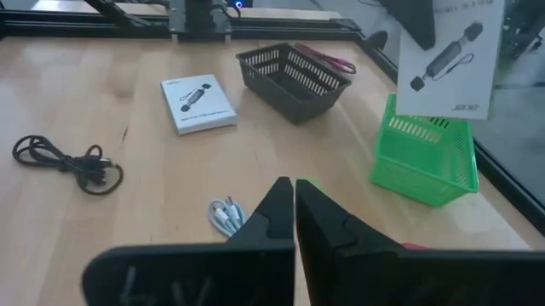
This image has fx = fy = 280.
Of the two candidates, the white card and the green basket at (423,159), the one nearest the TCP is the white card.
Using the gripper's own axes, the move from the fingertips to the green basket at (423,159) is 21.4 cm right, 9.7 cm down and 28.3 cm forward.
